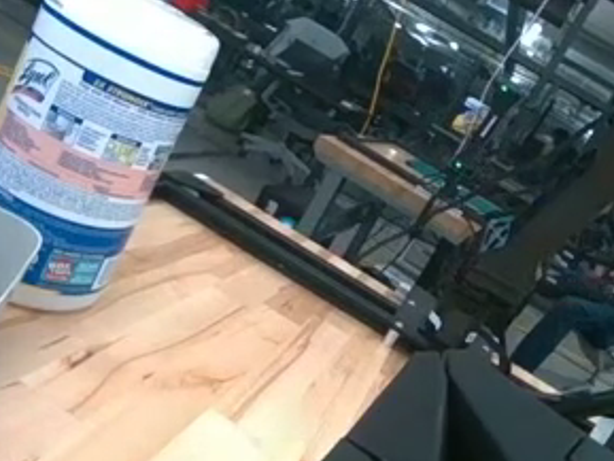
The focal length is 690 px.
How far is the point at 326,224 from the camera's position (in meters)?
2.341

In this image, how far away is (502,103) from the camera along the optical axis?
3.960m

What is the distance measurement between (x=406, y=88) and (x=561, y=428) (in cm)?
416.4

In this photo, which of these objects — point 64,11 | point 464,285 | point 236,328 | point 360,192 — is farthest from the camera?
point 360,192

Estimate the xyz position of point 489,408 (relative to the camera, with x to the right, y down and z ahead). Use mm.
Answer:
(22, 22, 81)

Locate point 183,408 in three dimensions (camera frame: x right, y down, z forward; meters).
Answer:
(-0.079, 0.117, 0.459)

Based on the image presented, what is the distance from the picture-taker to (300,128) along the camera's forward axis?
13.541 ft

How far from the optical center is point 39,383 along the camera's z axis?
1.363 ft

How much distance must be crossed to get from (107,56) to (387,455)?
1.252 feet

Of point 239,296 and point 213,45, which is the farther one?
point 239,296

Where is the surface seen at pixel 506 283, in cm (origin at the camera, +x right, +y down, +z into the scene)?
(21.1, 5.6, 70.8)

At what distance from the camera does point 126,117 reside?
0.426 meters

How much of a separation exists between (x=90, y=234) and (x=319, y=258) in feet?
1.435

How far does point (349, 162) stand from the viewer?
2136 millimetres

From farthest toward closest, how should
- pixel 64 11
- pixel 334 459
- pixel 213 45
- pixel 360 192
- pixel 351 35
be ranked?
1. pixel 351 35
2. pixel 360 192
3. pixel 213 45
4. pixel 64 11
5. pixel 334 459

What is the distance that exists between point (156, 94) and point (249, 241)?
395 mm

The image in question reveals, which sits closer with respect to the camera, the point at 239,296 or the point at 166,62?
the point at 166,62

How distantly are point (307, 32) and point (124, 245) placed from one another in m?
3.783

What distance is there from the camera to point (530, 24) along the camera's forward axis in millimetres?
3918

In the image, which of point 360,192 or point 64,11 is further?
point 360,192

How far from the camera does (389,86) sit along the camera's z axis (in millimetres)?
4136

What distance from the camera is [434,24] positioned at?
13.299ft

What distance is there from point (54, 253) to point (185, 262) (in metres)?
0.241
